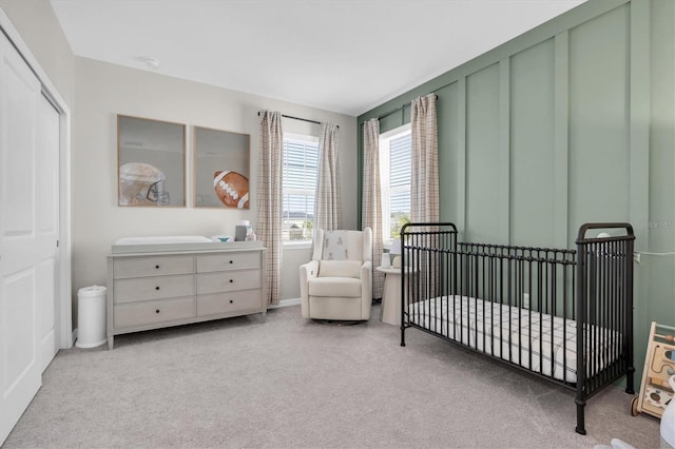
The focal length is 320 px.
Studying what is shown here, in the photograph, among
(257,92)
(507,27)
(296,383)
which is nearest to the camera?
(296,383)

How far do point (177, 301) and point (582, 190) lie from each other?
321cm

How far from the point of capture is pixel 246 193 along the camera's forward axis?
363 cm

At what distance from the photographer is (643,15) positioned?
6.11ft

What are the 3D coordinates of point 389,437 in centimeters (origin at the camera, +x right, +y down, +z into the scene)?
(24, 99, 150)

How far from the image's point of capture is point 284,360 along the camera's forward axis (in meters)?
2.34

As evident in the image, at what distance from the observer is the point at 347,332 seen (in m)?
2.95

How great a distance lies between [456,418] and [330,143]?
10.5ft

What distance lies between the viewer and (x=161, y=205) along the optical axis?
10.5 feet

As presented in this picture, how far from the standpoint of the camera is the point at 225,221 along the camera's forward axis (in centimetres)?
353

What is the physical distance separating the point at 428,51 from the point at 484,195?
1.33m

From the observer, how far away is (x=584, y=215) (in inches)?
84.4

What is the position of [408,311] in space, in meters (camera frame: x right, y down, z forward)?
(0.59, 0.72, 2.67)

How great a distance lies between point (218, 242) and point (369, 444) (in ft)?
7.11

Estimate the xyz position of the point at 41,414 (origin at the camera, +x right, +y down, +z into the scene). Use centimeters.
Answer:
(-154, 99, 168)

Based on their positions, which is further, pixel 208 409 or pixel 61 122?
pixel 61 122

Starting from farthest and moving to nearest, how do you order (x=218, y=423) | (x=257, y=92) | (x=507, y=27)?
(x=257, y=92) → (x=507, y=27) → (x=218, y=423)

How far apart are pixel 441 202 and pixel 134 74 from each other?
10.5 ft

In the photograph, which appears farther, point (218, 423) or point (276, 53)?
point (276, 53)

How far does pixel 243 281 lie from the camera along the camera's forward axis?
10.2 feet

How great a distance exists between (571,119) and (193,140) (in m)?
3.28

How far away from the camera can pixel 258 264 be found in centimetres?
319

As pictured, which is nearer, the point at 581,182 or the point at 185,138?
the point at 581,182
